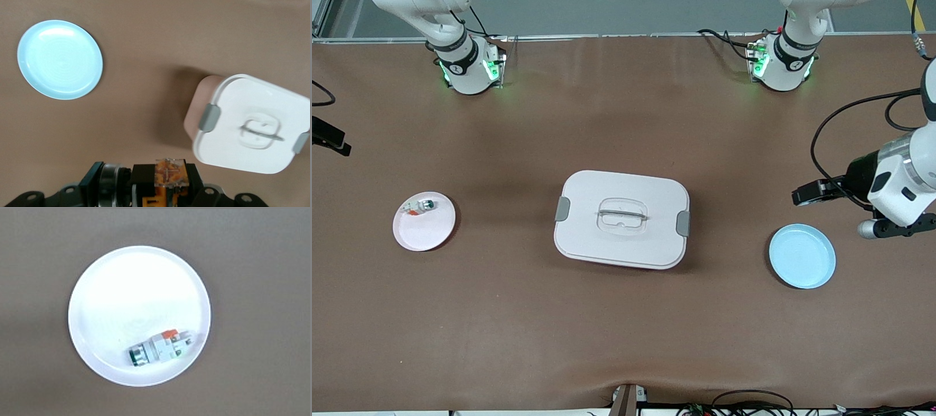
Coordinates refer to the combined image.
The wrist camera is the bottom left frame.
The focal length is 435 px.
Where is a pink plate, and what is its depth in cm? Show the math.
Location: (126, 296)
Edge pixels: (67, 316), (210, 316)
Size in pixels = 210 - 67 = 143 px
Actual size: about 18.7 cm
Distance = focal length * actual size / size in pixels = 435 * 18.7 / 143 = 56.9 cm
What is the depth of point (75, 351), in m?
0.590
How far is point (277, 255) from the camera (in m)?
0.559
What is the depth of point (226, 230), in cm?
55.5
